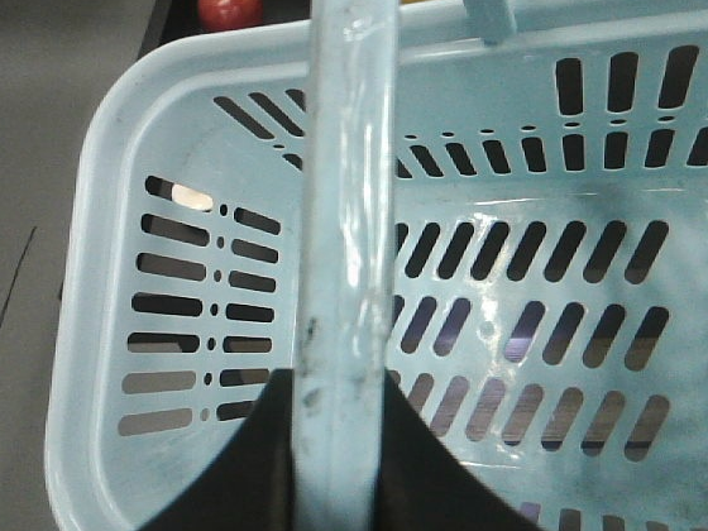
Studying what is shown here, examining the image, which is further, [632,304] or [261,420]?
[632,304]

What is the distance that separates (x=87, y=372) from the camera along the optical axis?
235 mm

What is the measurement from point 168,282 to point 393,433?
197 mm

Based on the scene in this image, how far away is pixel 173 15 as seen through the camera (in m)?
0.907

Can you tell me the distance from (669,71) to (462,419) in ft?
0.604

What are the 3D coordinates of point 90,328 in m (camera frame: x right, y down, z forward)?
(-0.100, 0.024, 0.236)

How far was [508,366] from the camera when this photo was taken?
1.039 ft

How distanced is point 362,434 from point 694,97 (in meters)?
0.188

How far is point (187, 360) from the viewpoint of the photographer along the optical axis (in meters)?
0.282

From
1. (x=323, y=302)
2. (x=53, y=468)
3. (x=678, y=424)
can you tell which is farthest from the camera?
(x=678, y=424)

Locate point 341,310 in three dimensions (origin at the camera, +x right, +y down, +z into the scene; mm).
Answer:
(-2, 6, 89)

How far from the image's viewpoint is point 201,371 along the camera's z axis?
0.291 metres

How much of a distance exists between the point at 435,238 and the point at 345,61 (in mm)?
251

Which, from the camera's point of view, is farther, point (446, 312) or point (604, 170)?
point (446, 312)

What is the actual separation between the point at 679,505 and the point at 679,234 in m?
0.118

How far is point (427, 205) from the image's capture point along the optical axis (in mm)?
344

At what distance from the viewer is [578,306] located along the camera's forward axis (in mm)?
311

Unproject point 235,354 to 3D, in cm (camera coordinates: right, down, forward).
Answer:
(-6.0, 4.5, 31.4)

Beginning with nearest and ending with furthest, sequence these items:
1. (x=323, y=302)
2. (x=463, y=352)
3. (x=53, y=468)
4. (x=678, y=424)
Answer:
(x=323, y=302), (x=53, y=468), (x=678, y=424), (x=463, y=352)

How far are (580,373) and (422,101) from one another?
0.500 ft

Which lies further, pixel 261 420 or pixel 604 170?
pixel 604 170

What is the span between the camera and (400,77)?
9.19 inches

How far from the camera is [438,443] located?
0.090 m
